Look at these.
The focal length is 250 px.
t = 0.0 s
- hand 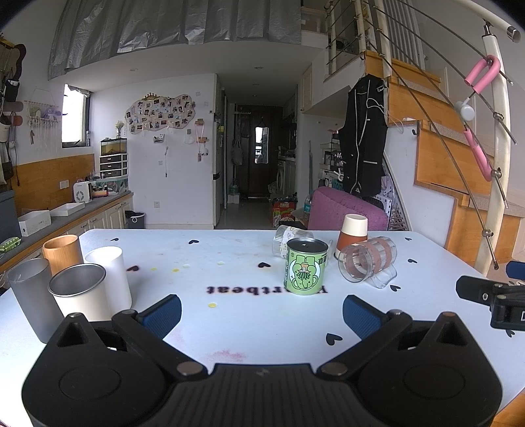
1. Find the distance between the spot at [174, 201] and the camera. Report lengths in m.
2.89 meters
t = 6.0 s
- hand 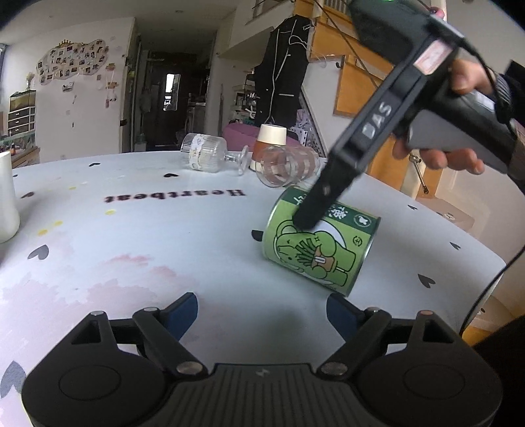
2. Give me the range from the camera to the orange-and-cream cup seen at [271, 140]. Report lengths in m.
0.48 meters
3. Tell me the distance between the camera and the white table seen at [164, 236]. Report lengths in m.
0.24 meters
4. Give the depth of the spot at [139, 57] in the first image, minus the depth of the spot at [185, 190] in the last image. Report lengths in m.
1.20 meters
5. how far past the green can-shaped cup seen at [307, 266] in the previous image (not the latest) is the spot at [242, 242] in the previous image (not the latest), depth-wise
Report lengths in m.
0.25 meters
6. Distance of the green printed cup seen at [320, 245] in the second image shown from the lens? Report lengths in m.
0.18 meters
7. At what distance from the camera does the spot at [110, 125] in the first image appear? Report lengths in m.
2.45 meters
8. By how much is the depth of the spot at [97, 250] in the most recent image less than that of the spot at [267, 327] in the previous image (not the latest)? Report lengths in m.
0.14 meters
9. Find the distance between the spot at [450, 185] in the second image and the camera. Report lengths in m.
0.89 meters
